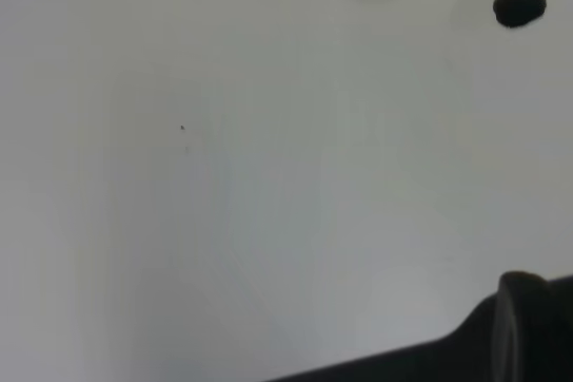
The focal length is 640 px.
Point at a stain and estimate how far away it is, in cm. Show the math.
Position in the image: (518, 10)
Opposite edges: (493, 10), (545, 10)
Apparent size = 545 - 493 = 52 px
Actual size: about 5.0 cm
Distance = focal length * actual size / apparent size = 640 * 5.0 / 52 = 61.5 cm
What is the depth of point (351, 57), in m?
0.61
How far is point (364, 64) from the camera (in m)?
0.61
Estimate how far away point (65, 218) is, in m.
0.55
